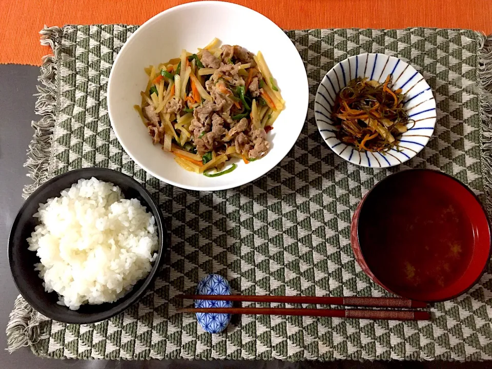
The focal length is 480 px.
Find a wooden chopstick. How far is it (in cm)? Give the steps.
Pixel: (315, 313)
Opposite edges: (176, 309), (428, 315)
Size in pixels = √((428 − 176)² + (315 − 309)²) = 252 px
Physical size ≈ 21.5 cm
Depth = focal length × physical size ÷ size in pixels = 480 × 21.5 ÷ 252 = 41.0 cm
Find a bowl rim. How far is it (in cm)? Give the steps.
Pixel: (117, 305)
Opposite edges: (17, 288), (163, 218)
Size in pixels = √((163 − 17)² + (288 − 218)²) = 162 px
Physical size ≈ 13.1 cm
Depth = focal length × physical size ÷ size in pixels = 480 × 13.1 ÷ 162 = 38.8 cm
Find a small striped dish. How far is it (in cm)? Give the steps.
Pixel: (411, 103)
Opposite edges: (320, 84), (433, 128)
Size in pixels = √((433 − 320)² + (128 − 84)²) = 121 px
Physical size ≈ 10.7 cm
Depth = focal length × physical size ÷ size in pixels = 480 × 10.7 ÷ 121 = 42.4 cm
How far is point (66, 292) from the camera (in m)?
0.394
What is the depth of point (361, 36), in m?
0.472
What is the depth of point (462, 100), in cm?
46.3
